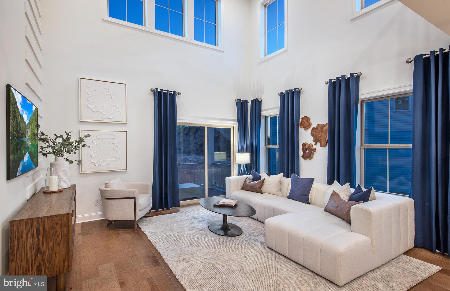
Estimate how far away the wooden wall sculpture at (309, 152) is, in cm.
466.0
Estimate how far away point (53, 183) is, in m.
2.99
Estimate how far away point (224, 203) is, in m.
3.67
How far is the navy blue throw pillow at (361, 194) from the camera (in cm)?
297.3
